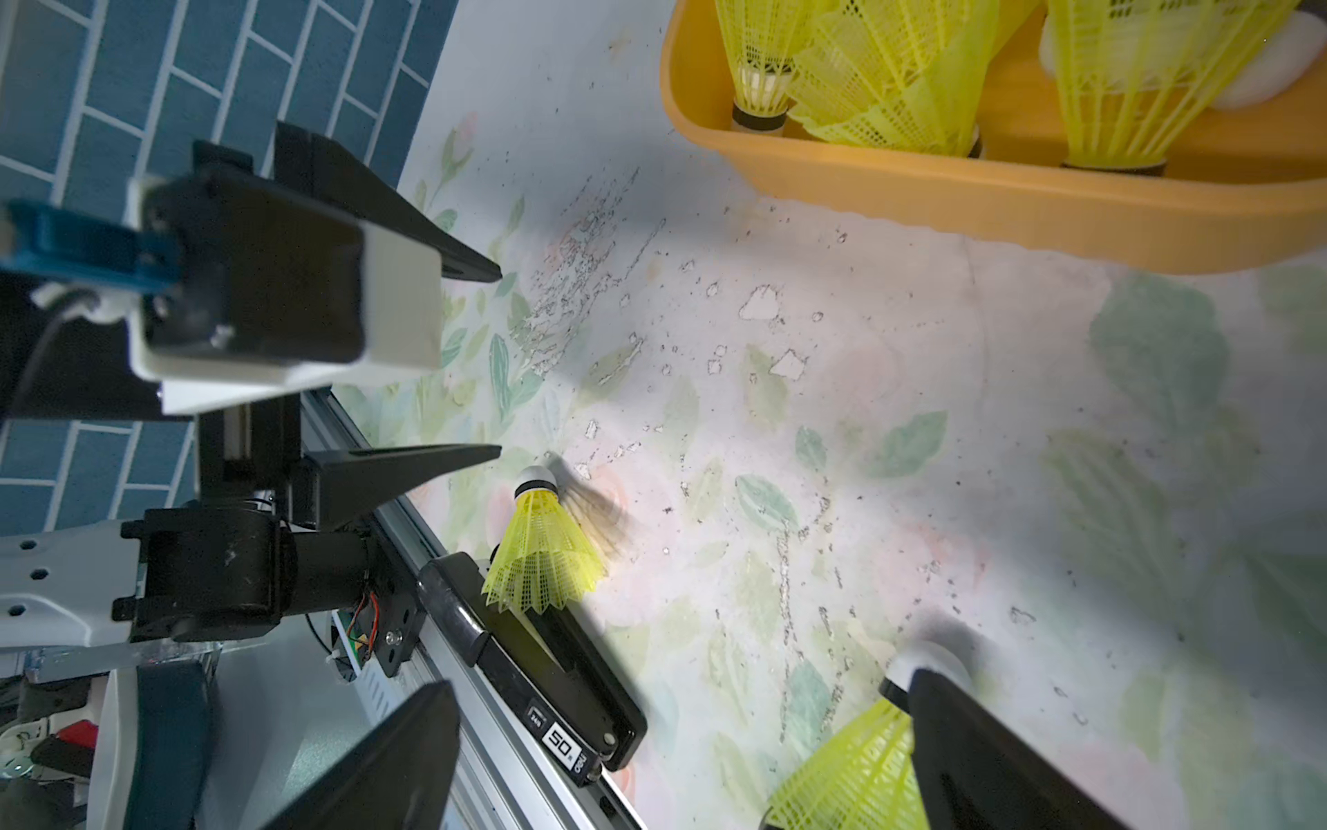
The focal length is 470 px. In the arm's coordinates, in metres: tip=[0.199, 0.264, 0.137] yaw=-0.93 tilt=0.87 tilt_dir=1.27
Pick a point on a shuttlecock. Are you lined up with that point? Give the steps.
Shuttlecock: at (546, 568)
Where the gripper would land if it went straight down: (845, 613)
Offset right in the image: about -0.157 m
Offset up in the image: about 0.012 m
Image right, in the arm's axes = (cos(yaw), sin(yaw)) = (cos(-0.93), sin(-0.93)) = (0.598, -0.802)
Image up, in the arm's axes = (-sin(yaw), cos(yaw)) = (0.802, 0.598)
Move = offset right * image right + offset up * image up = -0.157 * (0.598, -0.802) + 0.012 * (0.802, 0.598) = (-0.084, 0.133) m
Target = tip + move = (0.199, 0.264) + (-0.084, 0.133) = (0.115, 0.397) m
Distance to move = sqrt((-0.084)^2 + 0.133^2) = 0.157 m
Lined up (within 0.02 m)? 0.157 >= 0.02, so no
